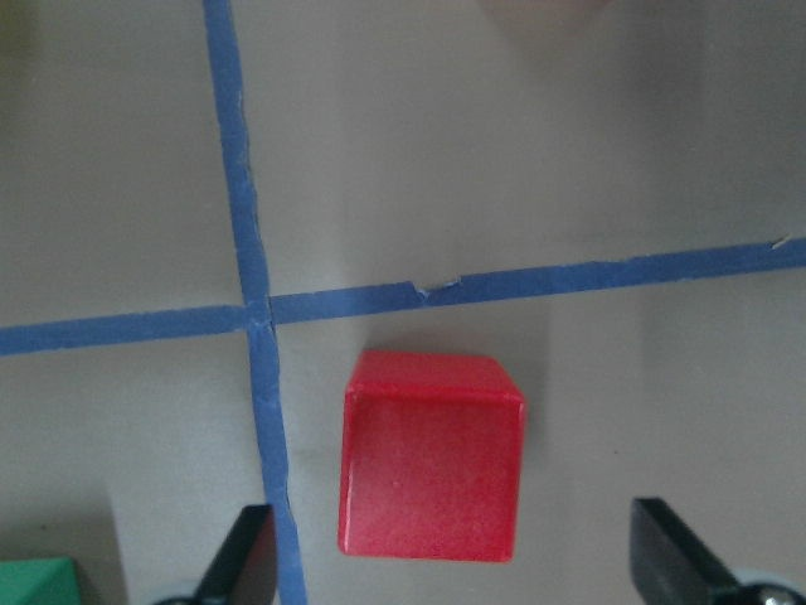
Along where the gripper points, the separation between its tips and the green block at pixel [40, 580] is 3.3 cm.
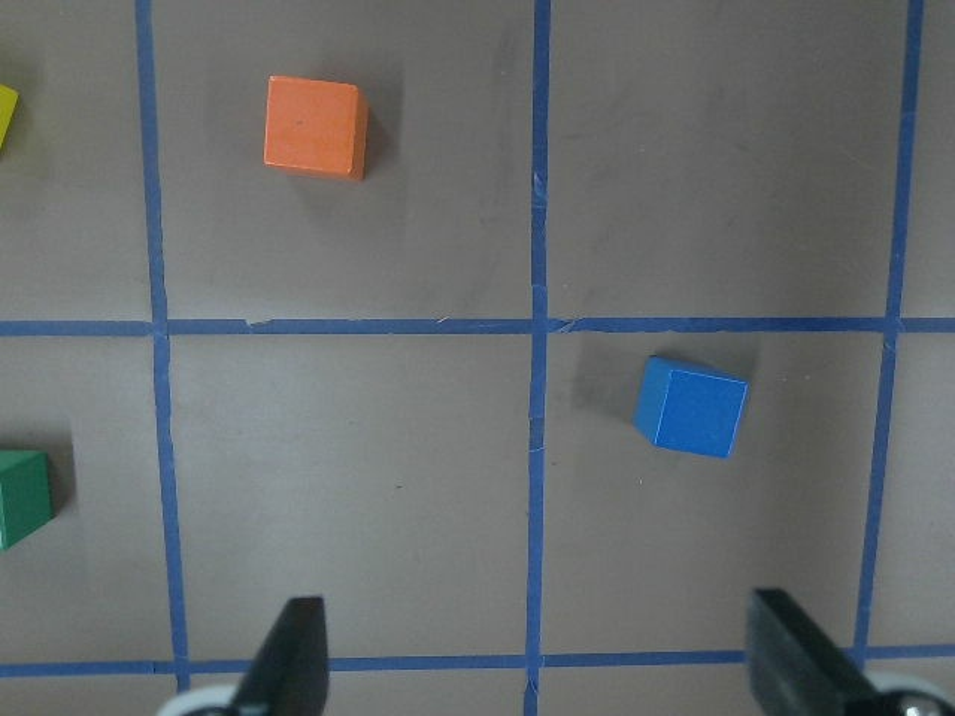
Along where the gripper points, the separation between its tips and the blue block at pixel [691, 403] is 26.0 cm.
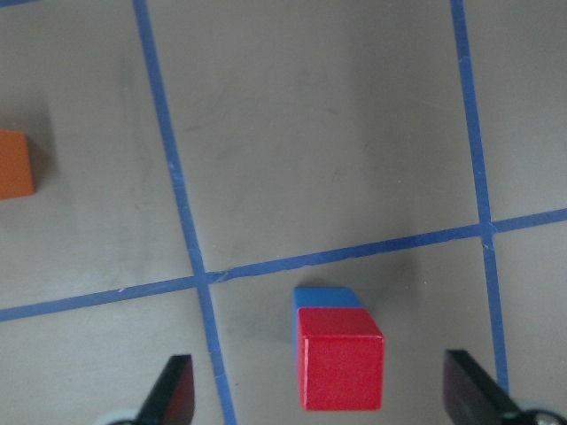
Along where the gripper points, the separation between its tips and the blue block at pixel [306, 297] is 15.4 cm.
